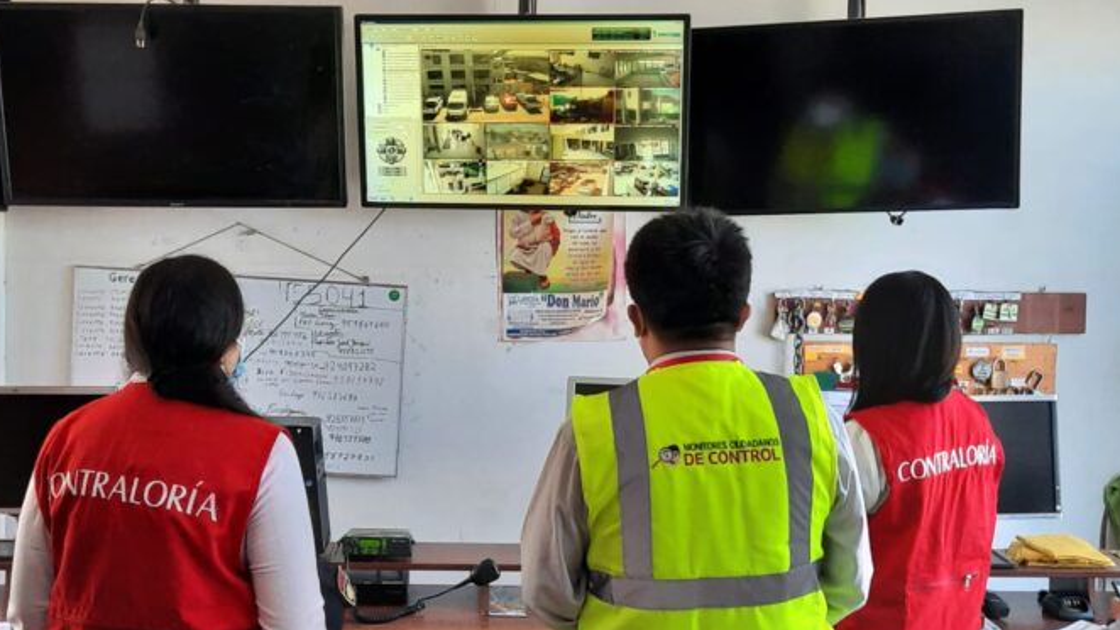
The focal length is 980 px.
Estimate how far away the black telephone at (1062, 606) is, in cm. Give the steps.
Opposite edges: (1039, 604), (1090, 604)
Actual size parallel to the image plane ~ 13.8 cm
Size in pixels = 1090 - 1039 = 51 px
Distance = focal length * actual size / size in pixels = 980 * 13.8 / 51 = 265.2 cm
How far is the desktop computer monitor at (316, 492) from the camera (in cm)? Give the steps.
Opposite edges: (276, 414), (324, 555)
Actual size parallel to the image plane ~ 38.3 cm
Size in pixels = sqrt((324 - 276)**2 + (555 - 414)**2) = 149 px
Distance = focal length * actual size / size in pixels = 980 * 38.3 / 149 = 251.9 cm
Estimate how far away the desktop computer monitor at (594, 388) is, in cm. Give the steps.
Opposite edges: (566, 408), (630, 379)
Actual size parallel to the image plane ~ 19.1 cm
Size in pixels = sqrt((630 - 566)**2 + (408 - 379)**2) = 70 px
Distance = focal length * actual size / size in pixels = 980 * 19.1 / 70 = 267.4 cm
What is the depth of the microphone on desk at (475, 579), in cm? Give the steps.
Opposite edges: (355, 621), (499, 569)
Actual size parallel to the image plane ~ 39.9 cm
Size in pixels = sqrt((499 - 355)**2 + (621 - 569)**2) = 153 px
Distance = focal length * actual size / size in pixels = 980 * 39.9 / 153 = 255.6 cm
